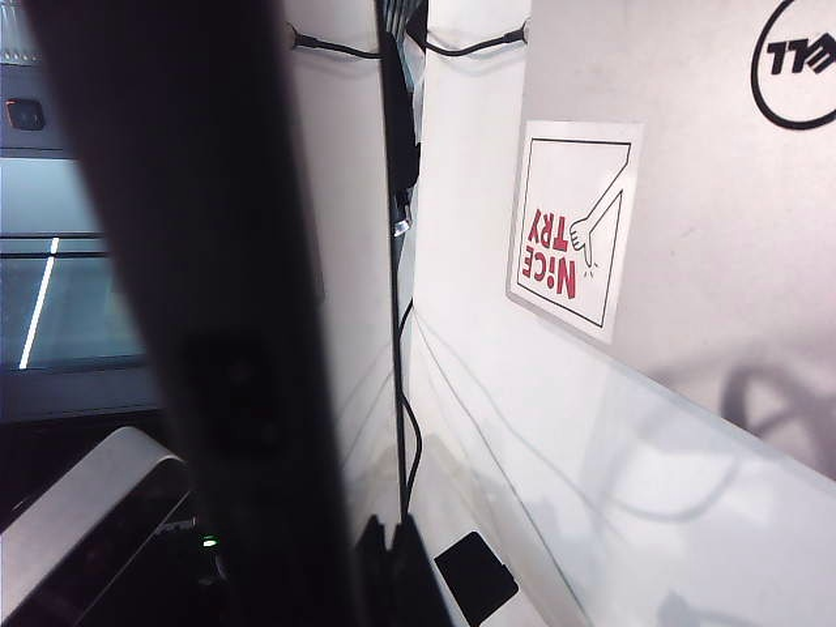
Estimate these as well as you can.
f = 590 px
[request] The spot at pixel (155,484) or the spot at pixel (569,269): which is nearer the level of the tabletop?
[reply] the spot at pixel (569,269)
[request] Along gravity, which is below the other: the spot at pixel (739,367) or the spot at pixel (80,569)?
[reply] the spot at pixel (739,367)
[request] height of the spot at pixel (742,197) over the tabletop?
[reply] 1.9 cm
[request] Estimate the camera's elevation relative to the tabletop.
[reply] 17.8 cm
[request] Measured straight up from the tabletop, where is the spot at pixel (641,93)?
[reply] 1.9 cm
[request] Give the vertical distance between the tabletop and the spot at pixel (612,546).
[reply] 0.0 cm
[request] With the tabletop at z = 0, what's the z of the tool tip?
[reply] 15.6 cm
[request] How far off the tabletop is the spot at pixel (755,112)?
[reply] 1.9 cm
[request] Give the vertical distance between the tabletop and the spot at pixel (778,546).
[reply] 0.0 cm
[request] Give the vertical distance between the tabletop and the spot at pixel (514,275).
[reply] 1.8 cm
